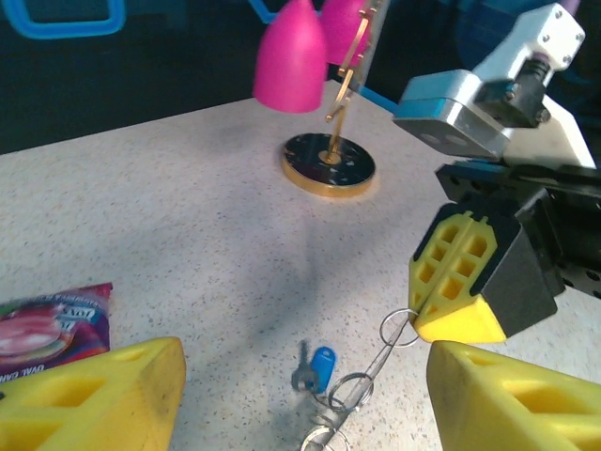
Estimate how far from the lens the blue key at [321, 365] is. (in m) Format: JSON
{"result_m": 0.346}
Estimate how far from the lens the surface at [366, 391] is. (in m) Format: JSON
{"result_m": 0.338}
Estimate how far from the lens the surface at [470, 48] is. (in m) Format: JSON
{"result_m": 0.710}
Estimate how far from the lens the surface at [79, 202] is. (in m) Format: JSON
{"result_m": 0.458}
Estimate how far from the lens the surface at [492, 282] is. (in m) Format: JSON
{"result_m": 0.160}
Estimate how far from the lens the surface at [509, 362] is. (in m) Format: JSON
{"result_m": 0.077}
